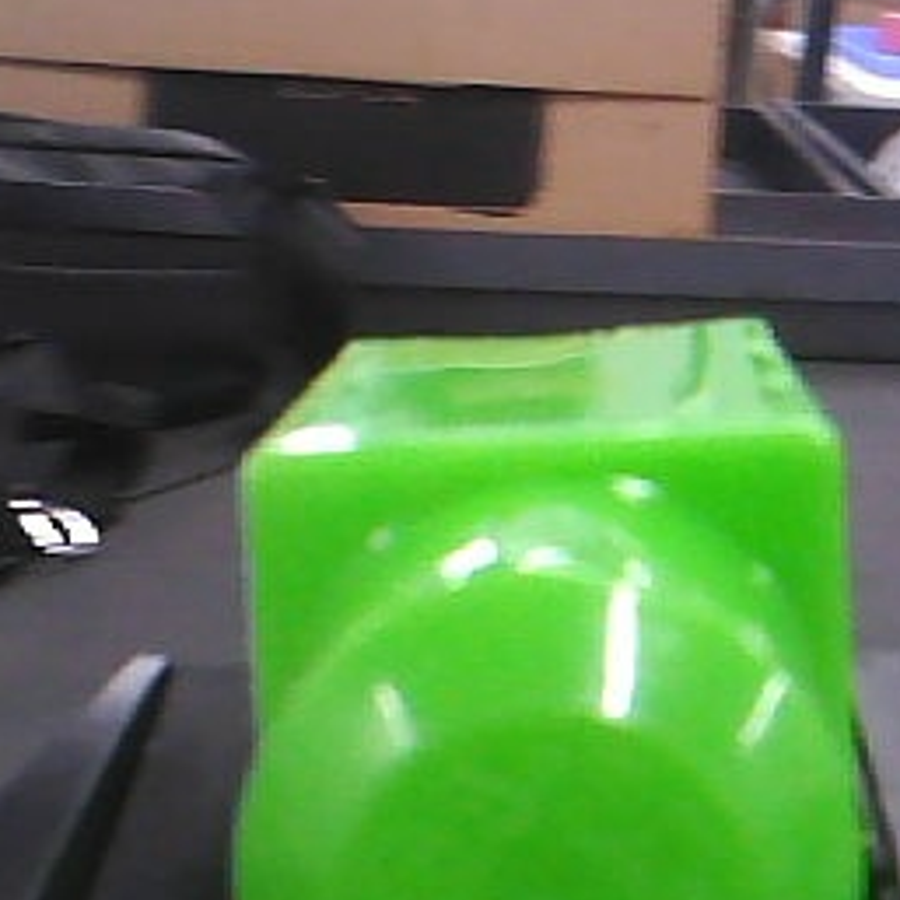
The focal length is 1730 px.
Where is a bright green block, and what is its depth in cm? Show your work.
Position in the image: (551, 852)
Edges: (260, 758), (852, 758)
Span in the image = 852 - 260 = 592 px
Physical span: about 2.8 cm
Distance from the camera = focal length * physical span / span in the image = 1730 * 2.8 / 592 = 8.2 cm
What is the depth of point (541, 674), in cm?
8.0
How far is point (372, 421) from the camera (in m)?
0.10
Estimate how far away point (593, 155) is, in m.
1.02
